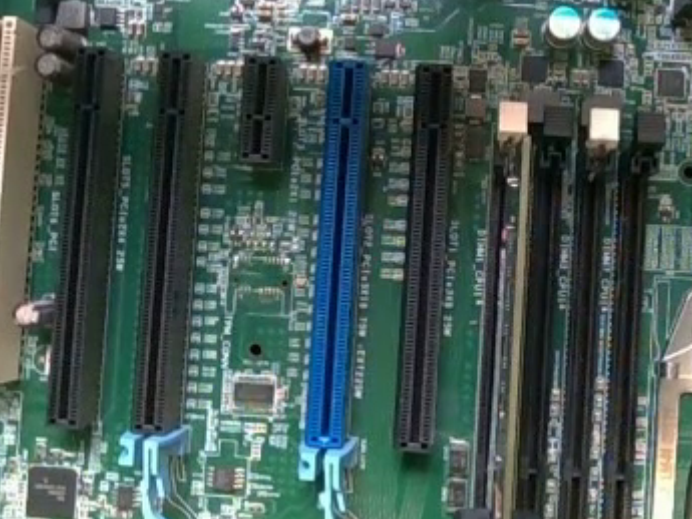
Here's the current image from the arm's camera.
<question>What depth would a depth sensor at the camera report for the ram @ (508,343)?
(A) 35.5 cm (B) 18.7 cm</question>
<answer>B</answer>
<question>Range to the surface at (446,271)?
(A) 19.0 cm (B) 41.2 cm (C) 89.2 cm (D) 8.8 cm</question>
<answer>A</answer>
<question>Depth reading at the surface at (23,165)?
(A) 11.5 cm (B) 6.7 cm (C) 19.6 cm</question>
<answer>C</answer>
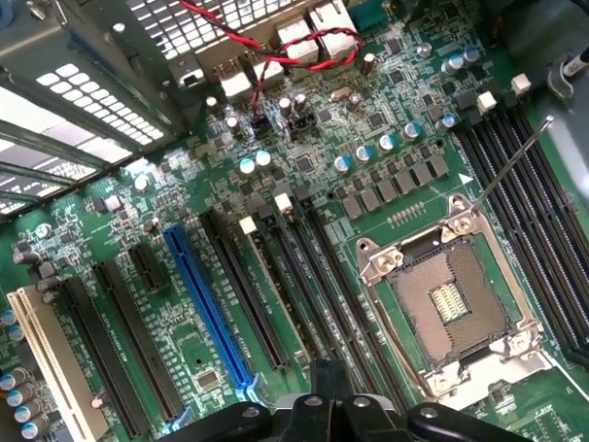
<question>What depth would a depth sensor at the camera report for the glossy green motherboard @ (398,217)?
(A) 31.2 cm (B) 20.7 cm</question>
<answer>B</answer>
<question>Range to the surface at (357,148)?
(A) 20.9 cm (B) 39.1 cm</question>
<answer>A</answer>
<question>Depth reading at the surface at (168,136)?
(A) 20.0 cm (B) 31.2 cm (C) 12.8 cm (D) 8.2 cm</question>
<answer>A</answer>
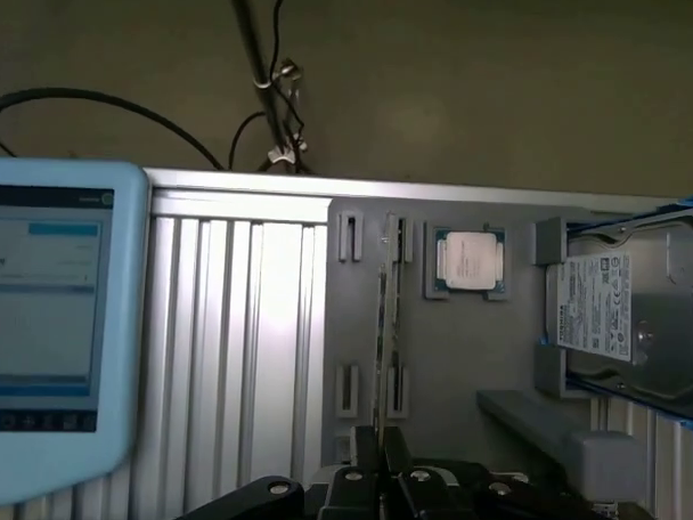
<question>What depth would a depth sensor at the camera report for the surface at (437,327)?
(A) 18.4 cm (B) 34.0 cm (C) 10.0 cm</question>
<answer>B</answer>
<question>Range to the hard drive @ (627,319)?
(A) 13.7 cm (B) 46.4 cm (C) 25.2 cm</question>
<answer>C</answer>
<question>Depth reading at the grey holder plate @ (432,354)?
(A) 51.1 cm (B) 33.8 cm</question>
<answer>B</answer>
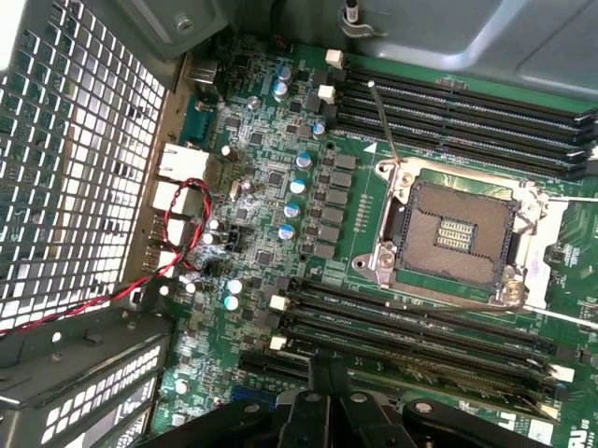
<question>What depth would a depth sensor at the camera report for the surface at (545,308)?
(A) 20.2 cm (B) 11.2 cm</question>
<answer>A</answer>
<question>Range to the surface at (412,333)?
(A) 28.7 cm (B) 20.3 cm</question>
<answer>B</answer>
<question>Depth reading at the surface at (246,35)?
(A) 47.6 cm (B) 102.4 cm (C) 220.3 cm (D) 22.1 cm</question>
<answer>D</answer>
